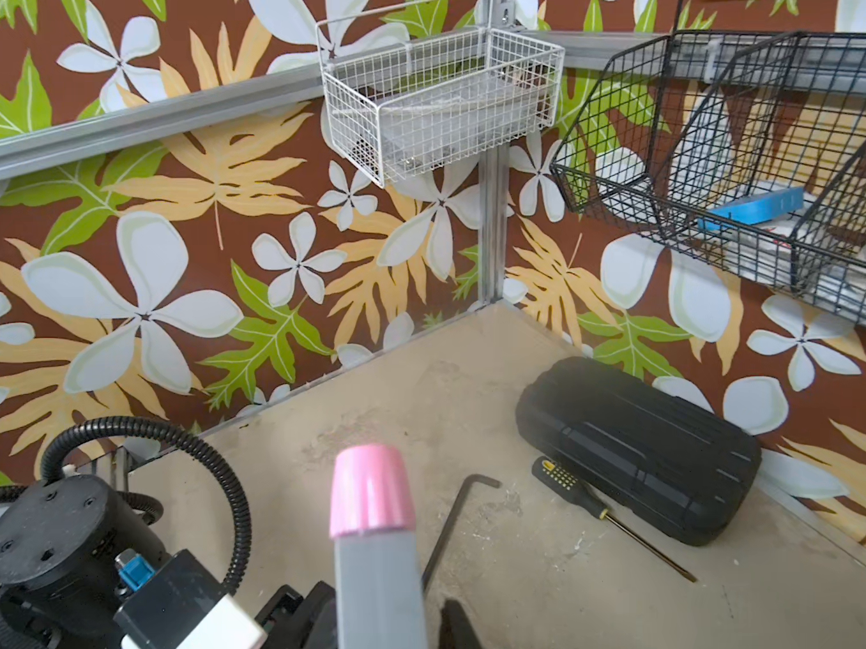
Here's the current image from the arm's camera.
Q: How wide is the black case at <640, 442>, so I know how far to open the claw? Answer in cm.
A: 14.1cm
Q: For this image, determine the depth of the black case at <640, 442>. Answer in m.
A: 0.489m
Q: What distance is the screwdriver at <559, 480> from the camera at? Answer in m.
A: 0.523m
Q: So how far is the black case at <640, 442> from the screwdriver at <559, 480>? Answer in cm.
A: 9.8cm
